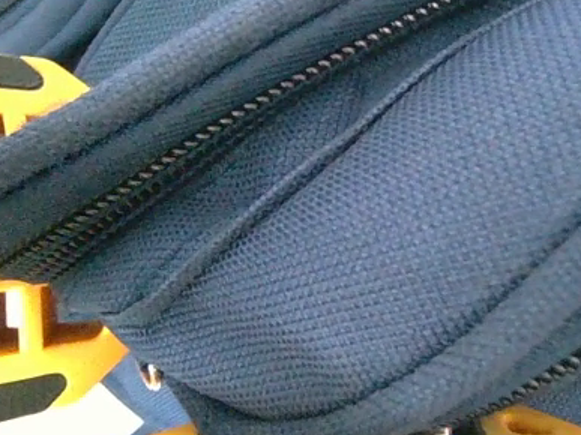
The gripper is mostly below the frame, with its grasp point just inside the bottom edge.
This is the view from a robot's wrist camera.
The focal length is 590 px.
What lateral offset do the fingertips have to make up to be aligned with the zipper at x=48, y=255? Tell me briefly. Answer: Should be 4.6 cm to the left.
Wrist camera view: which way, up or down, to aim the gripper at the backpack at x=439, y=143? Tell me briefly. Answer: Needs to go up.
How far above or below the gripper's pointing line is the zipper at x=48, y=255 in the wrist camera image? Tell me briefly. Answer: 3.0 cm up in the wrist view.
Sideways move to line up with the backpack at x=439, y=143, please. Tell me briefly. Answer: 0.7 cm to the right, approximately.
